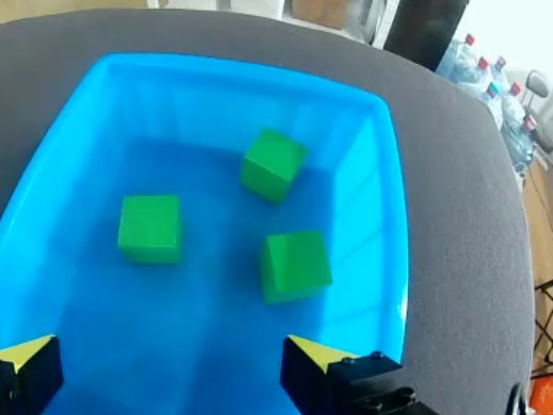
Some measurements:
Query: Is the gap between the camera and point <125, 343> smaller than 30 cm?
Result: yes
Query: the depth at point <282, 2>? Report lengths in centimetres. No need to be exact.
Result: 118 cm
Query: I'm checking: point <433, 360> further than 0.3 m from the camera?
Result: no
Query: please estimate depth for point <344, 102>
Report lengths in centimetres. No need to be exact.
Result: 16 cm
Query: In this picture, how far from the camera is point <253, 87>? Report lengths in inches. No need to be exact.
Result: 6 in
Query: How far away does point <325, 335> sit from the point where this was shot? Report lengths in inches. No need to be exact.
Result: 6 in
